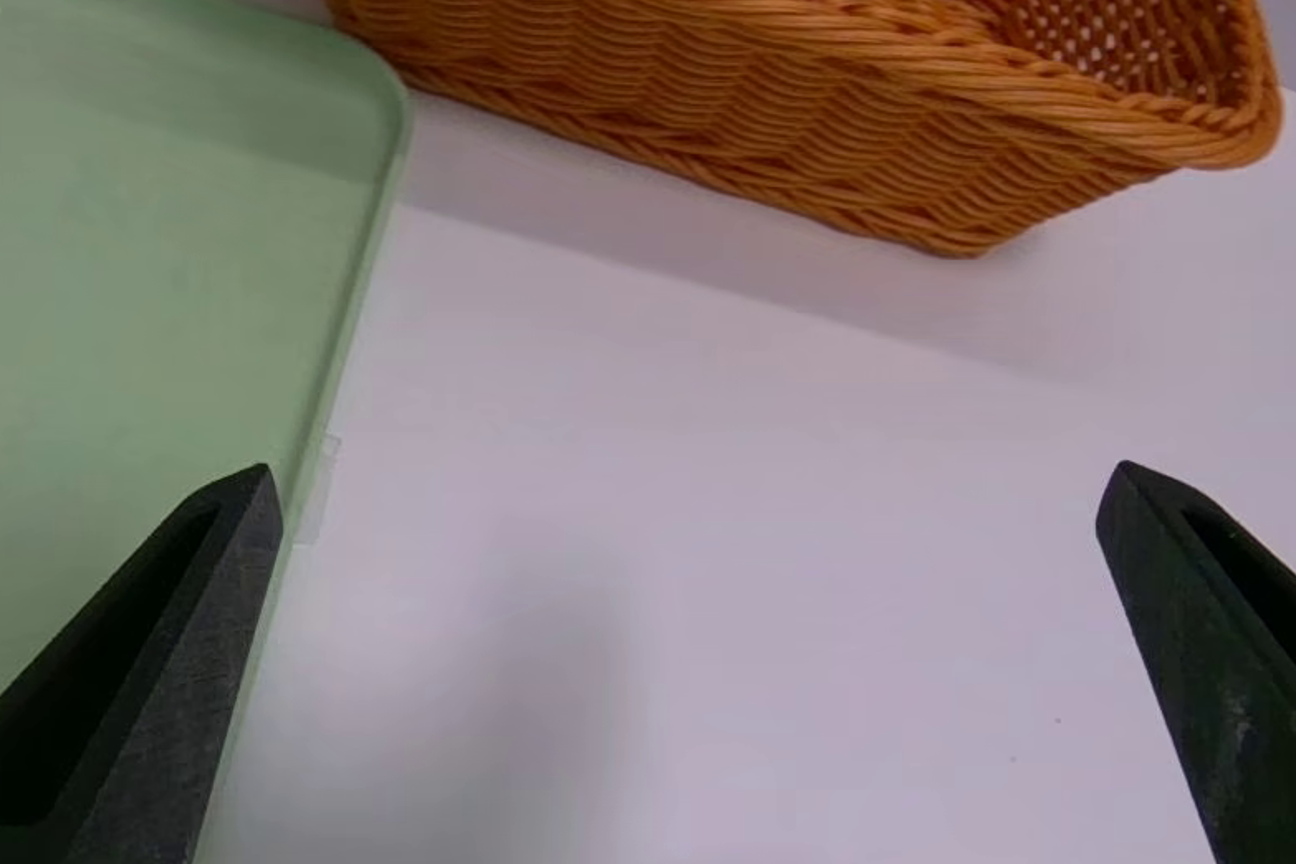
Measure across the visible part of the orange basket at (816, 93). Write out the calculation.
Actual size ≈ 23.6 cm
Edges: (451, 100), (1283, 100)
Apparent size = 1283 − 451 = 832 px
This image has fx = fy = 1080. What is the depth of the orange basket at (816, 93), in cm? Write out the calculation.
Depth = focal length × actual size ÷ apparent size = 1080 × 23.6 ÷ 832 = 30.6 cm
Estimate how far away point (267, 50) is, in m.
0.31
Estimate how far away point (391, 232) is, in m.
0.30
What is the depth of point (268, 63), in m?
0.31
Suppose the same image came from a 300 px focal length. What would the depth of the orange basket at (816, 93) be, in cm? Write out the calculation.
Depth = focal length × actual size ÷ apparent size = 300 × 23.6 ÷ 832 = 8.5 cm
